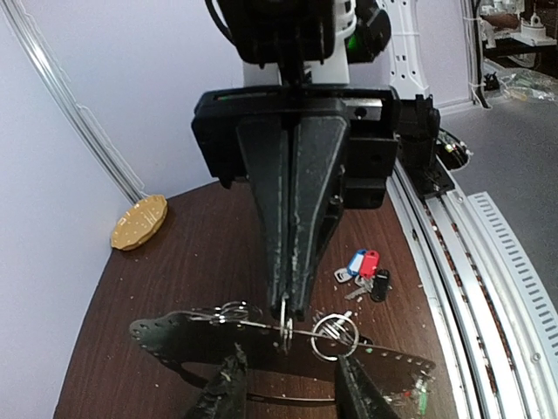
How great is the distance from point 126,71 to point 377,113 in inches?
27.66

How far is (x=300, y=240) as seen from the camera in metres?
0.101

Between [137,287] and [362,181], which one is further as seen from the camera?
[137,287]

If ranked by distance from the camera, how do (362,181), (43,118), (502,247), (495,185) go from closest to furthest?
1. (362,181)
2. (502,247)
3. (495,185)
4. (43,118)

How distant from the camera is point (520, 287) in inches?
11.43

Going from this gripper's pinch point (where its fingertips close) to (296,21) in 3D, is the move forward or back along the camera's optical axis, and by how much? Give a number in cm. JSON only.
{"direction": "back", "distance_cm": 1.7}

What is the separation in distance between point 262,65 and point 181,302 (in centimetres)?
47.4

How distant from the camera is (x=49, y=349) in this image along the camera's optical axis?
0.432m

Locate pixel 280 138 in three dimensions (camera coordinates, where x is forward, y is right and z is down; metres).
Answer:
(0.113, -0.003, -0.031)

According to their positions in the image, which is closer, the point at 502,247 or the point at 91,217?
the point at 502,247

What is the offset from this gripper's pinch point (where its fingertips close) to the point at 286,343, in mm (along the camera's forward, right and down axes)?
(7, -1, -7)

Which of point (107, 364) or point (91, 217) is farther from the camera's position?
point (91, 217)

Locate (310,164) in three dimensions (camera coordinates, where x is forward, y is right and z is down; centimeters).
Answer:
(10.7, 0.9, -2.0)

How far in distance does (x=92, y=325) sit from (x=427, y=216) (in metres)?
0.703

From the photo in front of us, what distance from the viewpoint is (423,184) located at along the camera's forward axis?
467 mm

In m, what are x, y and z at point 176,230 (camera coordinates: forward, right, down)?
(0.652, -0.259, 0.030)

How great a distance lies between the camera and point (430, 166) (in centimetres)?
48.3

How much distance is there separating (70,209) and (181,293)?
1.301 feet

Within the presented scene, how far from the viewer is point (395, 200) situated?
1.582 ft

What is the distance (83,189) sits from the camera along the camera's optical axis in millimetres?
654

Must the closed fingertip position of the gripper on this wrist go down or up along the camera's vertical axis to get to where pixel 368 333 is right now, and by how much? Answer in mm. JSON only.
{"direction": "down", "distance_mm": 92}

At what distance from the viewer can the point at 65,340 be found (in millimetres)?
480

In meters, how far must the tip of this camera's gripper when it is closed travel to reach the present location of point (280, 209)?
0.056

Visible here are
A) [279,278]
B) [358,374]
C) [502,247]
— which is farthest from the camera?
[502,247]

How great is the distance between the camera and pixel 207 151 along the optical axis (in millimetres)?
140

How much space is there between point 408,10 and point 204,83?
475 mm
